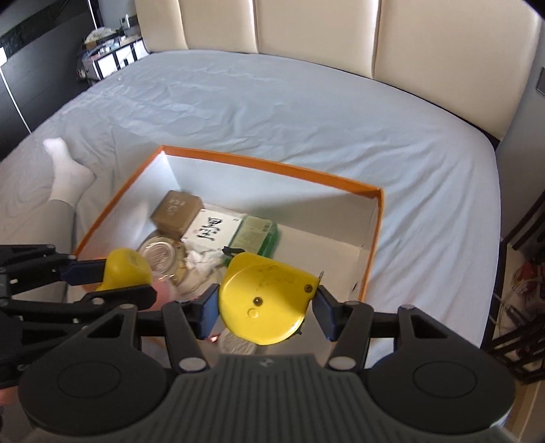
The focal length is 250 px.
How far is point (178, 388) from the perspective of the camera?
0.046m

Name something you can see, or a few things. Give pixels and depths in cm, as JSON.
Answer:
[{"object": "white sock", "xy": [66, 170], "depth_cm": 43.7}, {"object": "yellow tape measure", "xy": [266, 300], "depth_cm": 12.5}]

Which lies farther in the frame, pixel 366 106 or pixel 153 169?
pixel 366 106

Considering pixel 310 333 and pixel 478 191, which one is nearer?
pixel 310 333

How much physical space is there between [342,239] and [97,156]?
61.3 centimetres

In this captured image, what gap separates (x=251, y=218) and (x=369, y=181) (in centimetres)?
21.8

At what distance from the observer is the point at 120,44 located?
43.43 inches

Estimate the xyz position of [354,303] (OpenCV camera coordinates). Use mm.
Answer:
(34, 30, 96)

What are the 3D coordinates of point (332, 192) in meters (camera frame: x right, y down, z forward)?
(0.069, -0.041, 0.273)

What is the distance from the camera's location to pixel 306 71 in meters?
0.705

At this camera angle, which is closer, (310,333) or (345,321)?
(345,321)

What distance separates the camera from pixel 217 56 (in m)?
0.882

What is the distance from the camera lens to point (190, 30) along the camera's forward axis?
2.977ft

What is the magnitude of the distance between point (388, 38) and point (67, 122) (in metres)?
1.210

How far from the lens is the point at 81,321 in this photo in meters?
0.098

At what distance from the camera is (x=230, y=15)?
0.747 metres

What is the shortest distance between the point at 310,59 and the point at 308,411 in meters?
0.952

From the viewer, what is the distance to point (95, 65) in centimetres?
103.3
